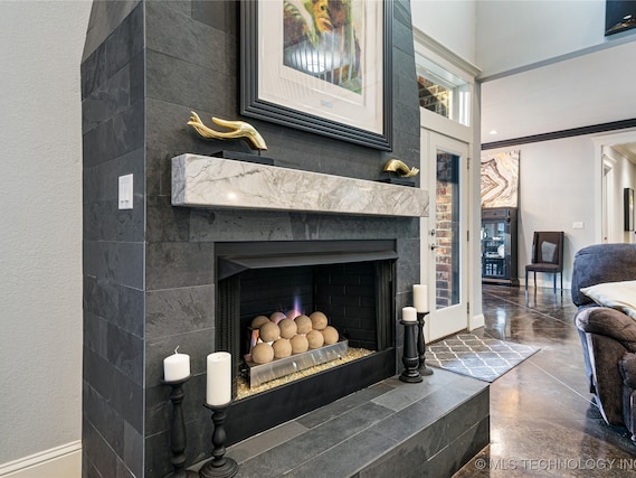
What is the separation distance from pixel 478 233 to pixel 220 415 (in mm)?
3472

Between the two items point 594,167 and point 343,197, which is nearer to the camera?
point 343,197

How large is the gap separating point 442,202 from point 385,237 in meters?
1.89

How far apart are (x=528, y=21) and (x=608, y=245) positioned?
2290 millimetres

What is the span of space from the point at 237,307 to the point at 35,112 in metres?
1.12

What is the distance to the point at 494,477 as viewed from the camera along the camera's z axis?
1.67 m

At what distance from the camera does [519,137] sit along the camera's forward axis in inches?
278

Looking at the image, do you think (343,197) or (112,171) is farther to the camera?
(343,197)

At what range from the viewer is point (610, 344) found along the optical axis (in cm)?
189

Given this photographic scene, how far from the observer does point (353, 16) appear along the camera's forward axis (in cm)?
194

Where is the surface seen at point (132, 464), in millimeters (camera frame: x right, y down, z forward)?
(-611, 740, 1275)

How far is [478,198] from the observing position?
4037mm

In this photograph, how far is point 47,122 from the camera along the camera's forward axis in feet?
5.16

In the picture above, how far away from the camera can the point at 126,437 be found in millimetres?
1311

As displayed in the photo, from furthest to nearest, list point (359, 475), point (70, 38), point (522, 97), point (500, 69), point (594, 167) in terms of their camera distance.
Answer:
point (594, 167), point (522, 97), point (500, 69), point (70, 38), point (359, 475)

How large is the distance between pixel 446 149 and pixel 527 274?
364 cm

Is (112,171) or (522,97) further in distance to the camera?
(522,97)

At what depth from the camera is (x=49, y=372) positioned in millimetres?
1584

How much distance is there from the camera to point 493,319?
14.8ft

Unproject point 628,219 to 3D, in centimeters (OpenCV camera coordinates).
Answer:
(656, -40, 806)

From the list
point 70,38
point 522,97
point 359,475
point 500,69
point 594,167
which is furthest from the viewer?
point 594,167

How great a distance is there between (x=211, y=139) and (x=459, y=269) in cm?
315

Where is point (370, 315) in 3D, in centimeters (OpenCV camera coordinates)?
(29, 42, 214)
